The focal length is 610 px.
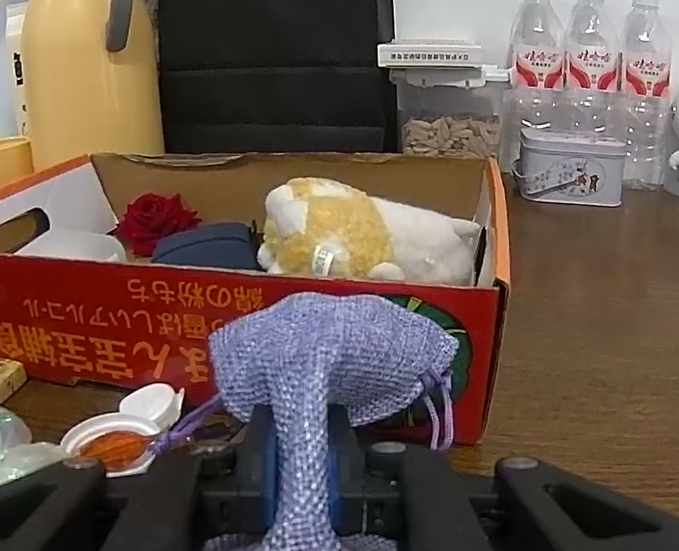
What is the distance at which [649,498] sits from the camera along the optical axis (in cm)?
19.9

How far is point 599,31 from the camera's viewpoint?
1.961 ft

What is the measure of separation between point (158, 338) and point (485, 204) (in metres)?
0.215

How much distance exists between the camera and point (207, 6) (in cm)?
60.5

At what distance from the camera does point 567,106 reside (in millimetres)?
613

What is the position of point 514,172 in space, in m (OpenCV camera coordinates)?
(0.196, -0.114, 0.649)

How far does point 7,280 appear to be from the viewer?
253mm

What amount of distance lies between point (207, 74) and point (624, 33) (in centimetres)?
47.6

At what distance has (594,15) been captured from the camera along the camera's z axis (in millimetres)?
595

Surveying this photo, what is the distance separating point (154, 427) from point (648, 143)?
606 millimetres

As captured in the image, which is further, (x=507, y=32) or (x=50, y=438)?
(x=507, y=32)

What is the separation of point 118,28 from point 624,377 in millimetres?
482

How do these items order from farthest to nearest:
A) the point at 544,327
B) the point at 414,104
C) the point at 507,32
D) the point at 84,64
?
the point at 507,32 → the point at 414,104 → the point at 84,64 → the point at 544,327

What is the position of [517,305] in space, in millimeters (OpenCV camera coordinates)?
(109, 19, 360)

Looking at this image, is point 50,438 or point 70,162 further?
point 70,162

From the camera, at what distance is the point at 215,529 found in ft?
0.285

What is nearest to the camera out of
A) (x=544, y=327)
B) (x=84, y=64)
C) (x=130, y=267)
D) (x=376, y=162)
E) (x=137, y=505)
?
(x=137, y=505)

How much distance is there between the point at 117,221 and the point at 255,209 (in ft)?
0.424

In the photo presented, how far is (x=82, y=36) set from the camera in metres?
0.492

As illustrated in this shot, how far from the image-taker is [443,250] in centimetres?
32.8

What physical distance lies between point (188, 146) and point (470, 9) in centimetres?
36.5

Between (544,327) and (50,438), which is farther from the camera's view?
(544,327)

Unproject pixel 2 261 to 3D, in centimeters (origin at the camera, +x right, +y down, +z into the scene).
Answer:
(-15.5, -0.7, 24.9)
